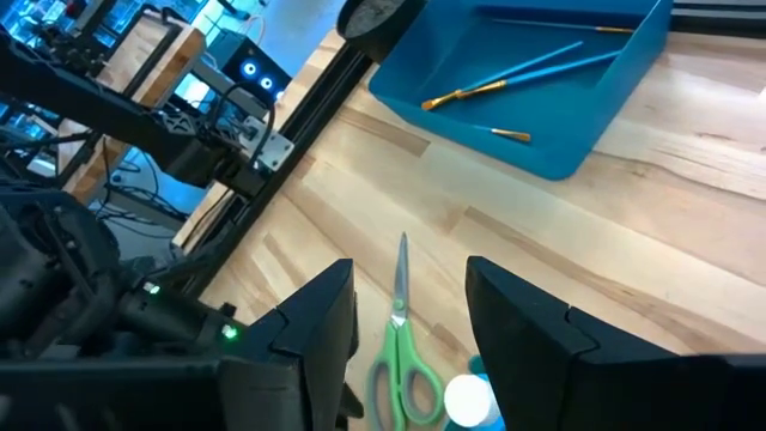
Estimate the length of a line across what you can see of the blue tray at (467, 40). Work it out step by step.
Physical span ≈ 26.9 cm
Edge pixels: (370, 89), (632, 89)
Span in pixels = 632 − 370 = 262 px
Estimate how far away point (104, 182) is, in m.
1.352
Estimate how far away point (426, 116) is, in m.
0.406
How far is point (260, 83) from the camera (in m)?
2.175
